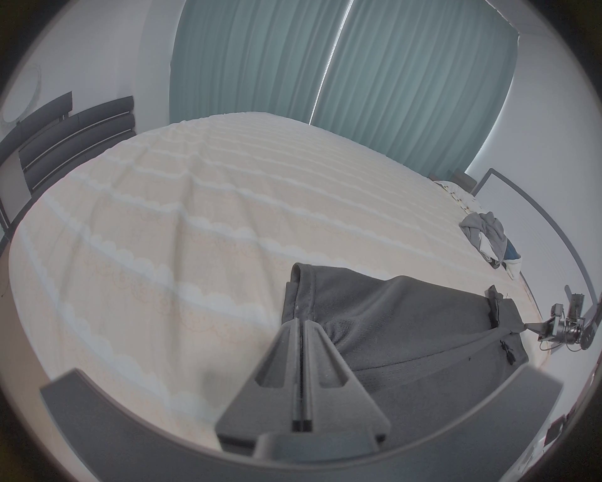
front-most of the point at column 175, row 310, the point at column 225, row 107:
the point at column 175, row 310
measured depth of the point at column 170, row 363:
7.4cm
the point at column 175, row 310 to the point at column 355, row 137 straight line:
167.5cm
